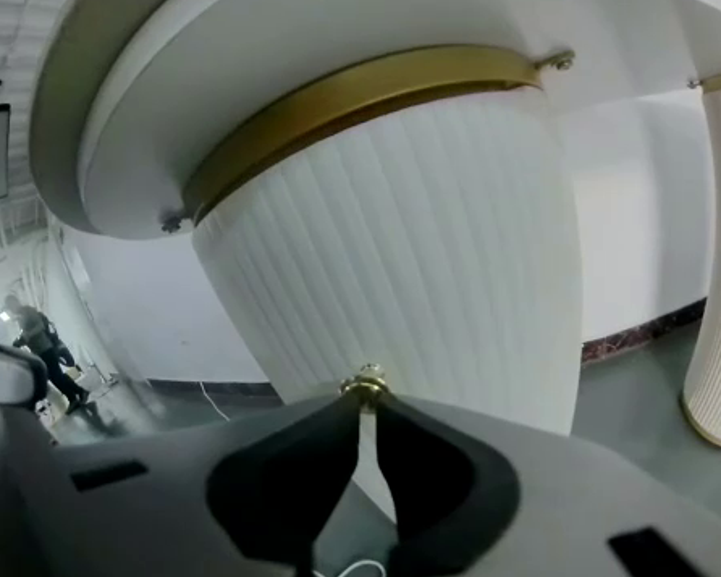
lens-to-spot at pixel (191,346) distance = 122.9 centimeters
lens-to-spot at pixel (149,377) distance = 177.8 centimeters
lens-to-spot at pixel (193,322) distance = 111.8 centimeters
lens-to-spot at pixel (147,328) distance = 136.2 centimeters
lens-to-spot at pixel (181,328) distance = 118.9 centimeters
